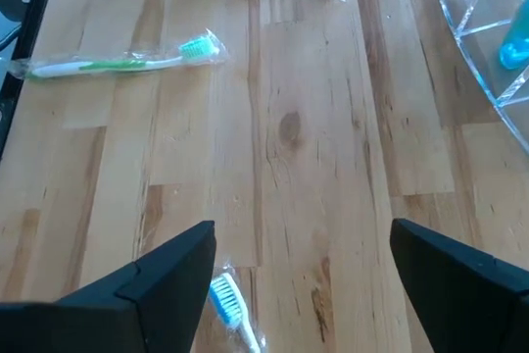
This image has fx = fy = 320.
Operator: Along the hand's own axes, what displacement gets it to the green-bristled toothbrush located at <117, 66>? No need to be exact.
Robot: Left 6 inches, up 2 inches and forward 8 inches.
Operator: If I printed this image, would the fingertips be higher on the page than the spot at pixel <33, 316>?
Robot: Yes.
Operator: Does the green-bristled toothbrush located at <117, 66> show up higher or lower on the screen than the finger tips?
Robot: Higher.
